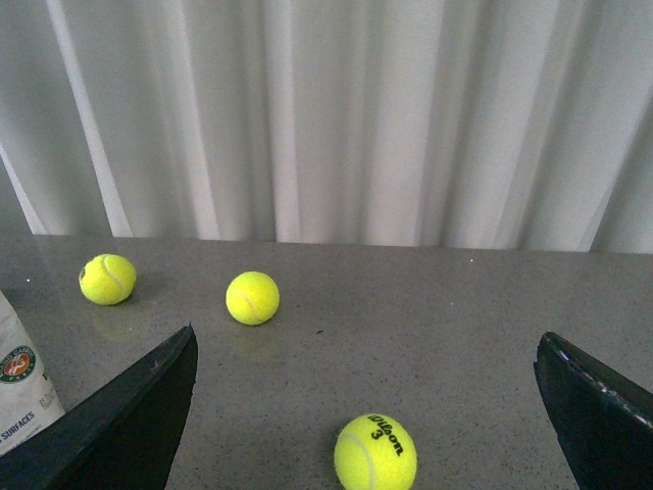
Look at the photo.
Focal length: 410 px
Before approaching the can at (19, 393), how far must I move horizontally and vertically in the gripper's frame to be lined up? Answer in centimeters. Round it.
left 24 centimeters; down 18 centimeters

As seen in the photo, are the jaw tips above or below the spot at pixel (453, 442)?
above

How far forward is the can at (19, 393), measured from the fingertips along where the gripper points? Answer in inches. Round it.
roughly 5 inches

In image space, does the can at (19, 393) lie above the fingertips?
no

